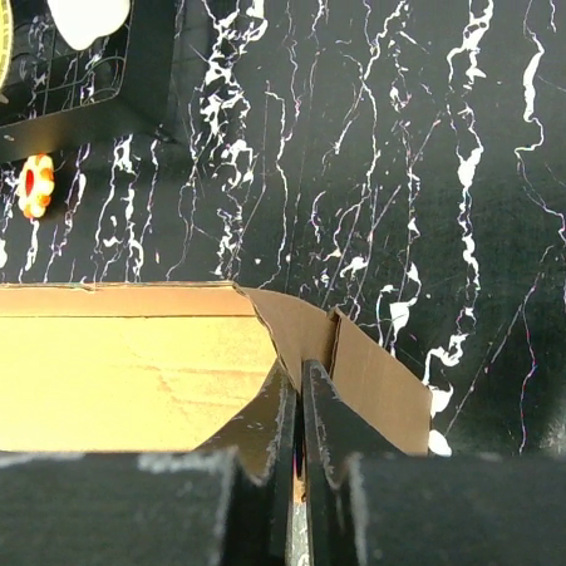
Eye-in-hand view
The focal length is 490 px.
Which way is the cardboard at x=11, y=367 from the fingertips, left or right, and how far?
Options: right by 0.13 m | left by 0.13 m
=> left by 0.13 m
Project the fingertip-to-cardboard at x=11, y=367 vector onto the approach axis: how long is it?
Options: 0.04 m | 0.02 m
=> 0.04 m
